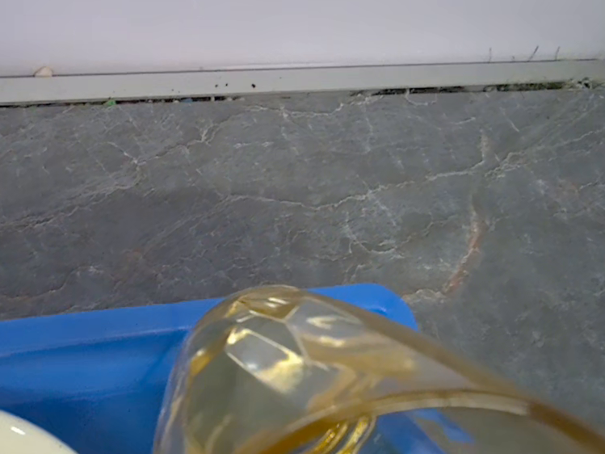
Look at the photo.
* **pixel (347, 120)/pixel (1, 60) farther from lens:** Pixel (347, 120).
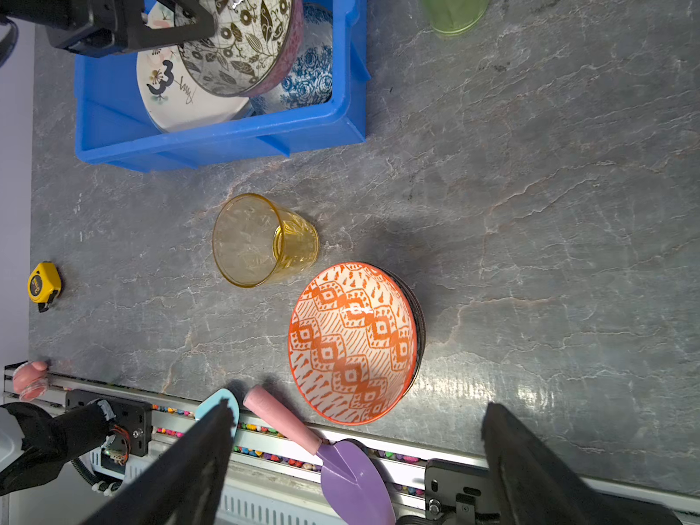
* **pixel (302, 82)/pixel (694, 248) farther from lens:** Pixel (302, 82).
